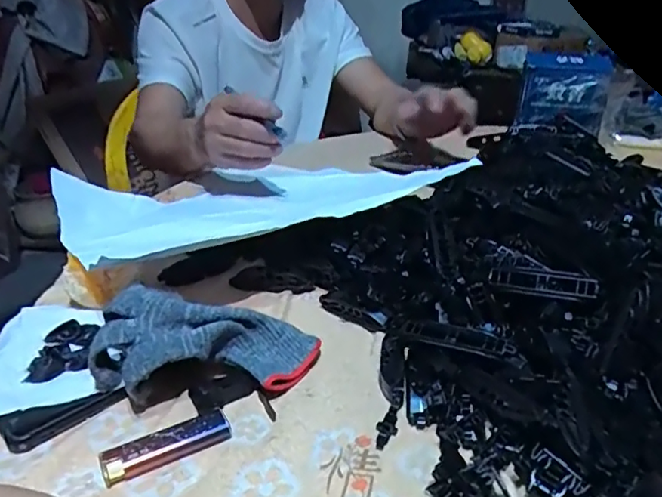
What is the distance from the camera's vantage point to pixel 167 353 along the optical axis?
0.372 metres

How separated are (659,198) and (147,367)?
493 millimetres

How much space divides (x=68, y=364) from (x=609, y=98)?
0.911 meters

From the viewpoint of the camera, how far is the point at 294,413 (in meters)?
0.385

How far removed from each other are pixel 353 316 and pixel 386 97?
695 millimetres

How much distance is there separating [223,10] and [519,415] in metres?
0.950

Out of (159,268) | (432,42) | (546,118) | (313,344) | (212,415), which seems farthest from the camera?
(432,42)

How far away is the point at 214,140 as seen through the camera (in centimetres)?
68.4

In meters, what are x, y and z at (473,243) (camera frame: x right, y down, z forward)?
(0.120, -0.004, 0.468)

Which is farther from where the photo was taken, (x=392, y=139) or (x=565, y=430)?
(x=392, y=139)

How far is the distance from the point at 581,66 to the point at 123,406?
881 millimetres

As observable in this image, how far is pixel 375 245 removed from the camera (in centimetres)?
51.7

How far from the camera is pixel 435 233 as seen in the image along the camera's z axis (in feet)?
1.583

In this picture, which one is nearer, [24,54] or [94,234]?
[94,234]

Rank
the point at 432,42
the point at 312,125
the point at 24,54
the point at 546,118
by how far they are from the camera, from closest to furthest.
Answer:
1. the point at 546,118
2. the point at 312,125
3. the point at 24,54
4. the point at 432,42

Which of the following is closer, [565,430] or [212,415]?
[565,430]

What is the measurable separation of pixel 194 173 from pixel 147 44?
34.5 centimetres

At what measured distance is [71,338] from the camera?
441 mm

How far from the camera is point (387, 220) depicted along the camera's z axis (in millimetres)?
541

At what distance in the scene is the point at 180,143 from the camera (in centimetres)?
74.0

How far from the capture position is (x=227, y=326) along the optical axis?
40.9 centimetres

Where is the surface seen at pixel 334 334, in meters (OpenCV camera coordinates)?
(0.003, 0.074, 0.477)

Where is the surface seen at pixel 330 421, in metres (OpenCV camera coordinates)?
(-0.001, 0.119, 0.383)
